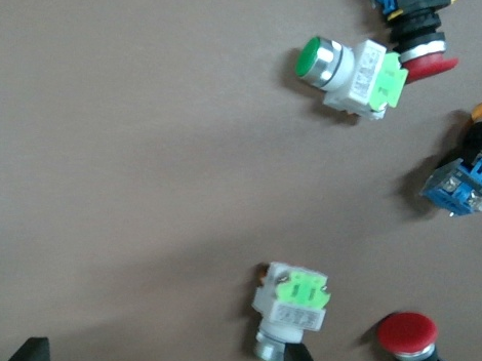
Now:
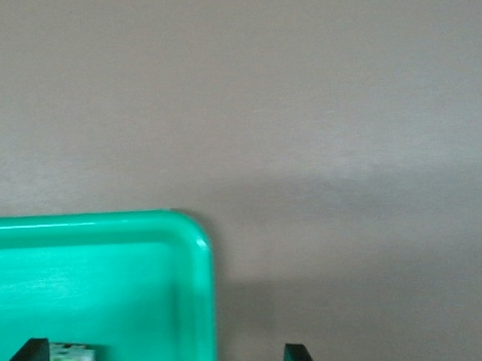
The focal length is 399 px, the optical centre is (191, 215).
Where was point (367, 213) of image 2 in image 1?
[24, 51]
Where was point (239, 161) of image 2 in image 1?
out of view
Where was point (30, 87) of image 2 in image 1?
out of view
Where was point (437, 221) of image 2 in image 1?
[112, 48]
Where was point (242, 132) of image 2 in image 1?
out of view
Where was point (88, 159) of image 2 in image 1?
out of view
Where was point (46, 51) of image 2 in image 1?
out of view
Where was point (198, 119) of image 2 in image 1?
out of view
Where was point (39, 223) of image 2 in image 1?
out of view
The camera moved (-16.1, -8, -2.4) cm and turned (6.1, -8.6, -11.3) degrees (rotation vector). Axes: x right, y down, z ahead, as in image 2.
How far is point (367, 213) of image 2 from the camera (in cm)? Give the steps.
Match in image 1: (24, 51)
Lens distortion: small
Without the rotation = (24, 51) rotated by (-6.1, 8.6, 11.3) degrees = (123, 83)
Disparity in x = 123 - 367 = -244 px
Pixels from centre = 123 - 191 = -68 px
Depth = (focal length * move right - pixels from centre * move ahead) / disparity = (399 * (-16.1) - (-68) * (-2.4)) / (-244) = (-6423.9 - 163.2) / (-244) = -6587.1 / (-244) = 27.0 cm
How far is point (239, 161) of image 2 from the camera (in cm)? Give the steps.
Match in image 1: out of view, so can't triangulate
Depth by eye ≈ 26.1 cm
